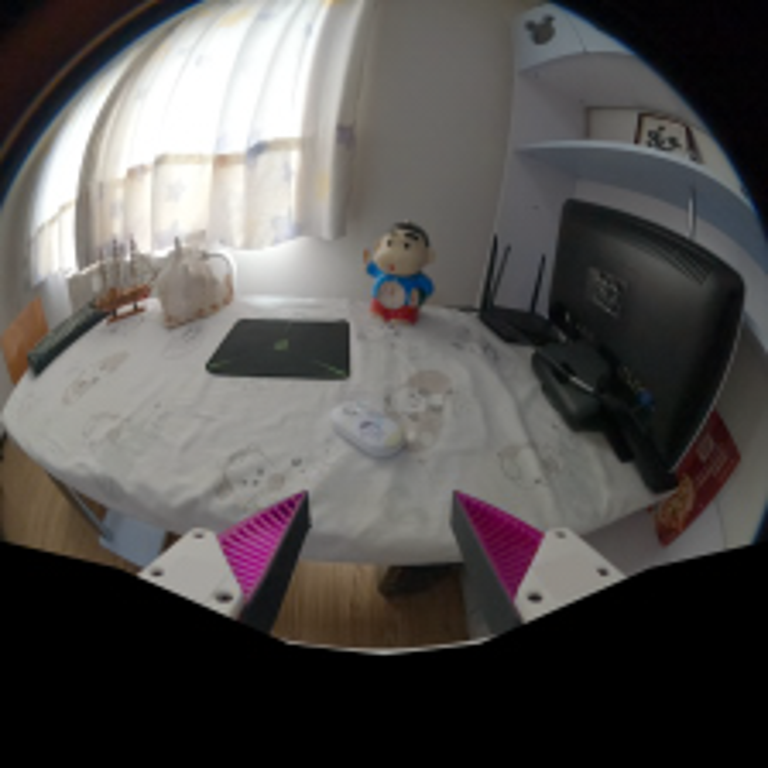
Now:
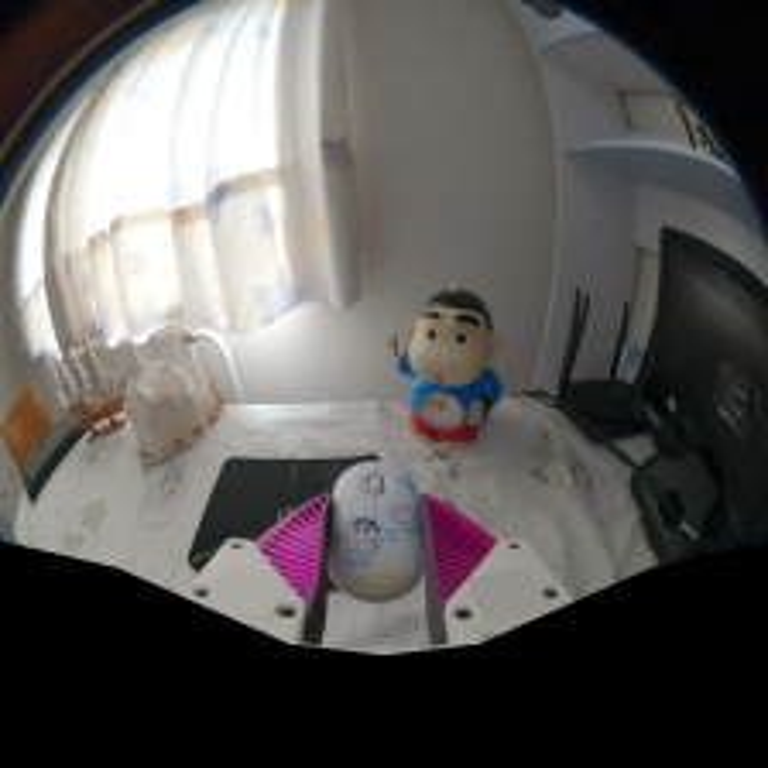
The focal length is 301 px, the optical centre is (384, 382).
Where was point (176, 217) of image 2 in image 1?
[218, 160]
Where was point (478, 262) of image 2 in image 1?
[434, 221]
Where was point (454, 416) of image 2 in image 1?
[399, 299]
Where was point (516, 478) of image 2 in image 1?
[440, 343]
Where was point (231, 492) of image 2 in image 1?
[242, 334]
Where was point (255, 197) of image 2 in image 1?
[283, 155]
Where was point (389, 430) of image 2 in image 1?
[355, 312]
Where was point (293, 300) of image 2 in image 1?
[294, 231]
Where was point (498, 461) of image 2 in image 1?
[429, 334]
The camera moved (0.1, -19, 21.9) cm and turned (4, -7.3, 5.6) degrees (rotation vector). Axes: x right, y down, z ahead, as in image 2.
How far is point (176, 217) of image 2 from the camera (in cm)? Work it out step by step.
Same point in image 1: (218, 160)
Lens distortion: too large to triangulate
Depth by eye ≈ 46.2 cm
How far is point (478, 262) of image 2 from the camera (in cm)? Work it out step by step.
Same point in image 1: (434, 221)
Lens distortion: too large to triangulate
Depth by eye ≈ 64.5 cm
